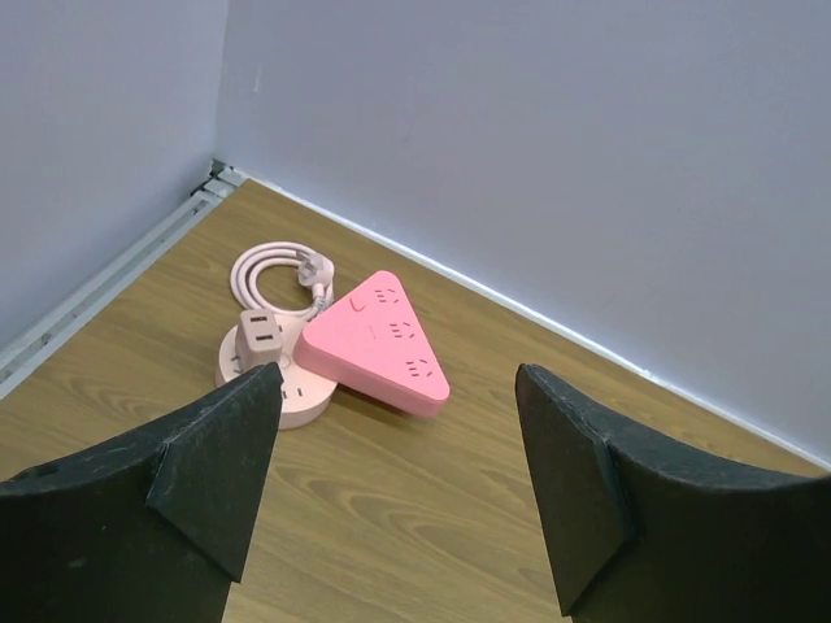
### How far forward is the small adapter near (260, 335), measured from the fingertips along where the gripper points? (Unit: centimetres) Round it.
Approximately 15 centimetres.

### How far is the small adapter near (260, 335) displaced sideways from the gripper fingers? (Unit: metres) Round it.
0.11 metres left.

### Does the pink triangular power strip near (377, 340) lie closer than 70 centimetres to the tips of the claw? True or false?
True.

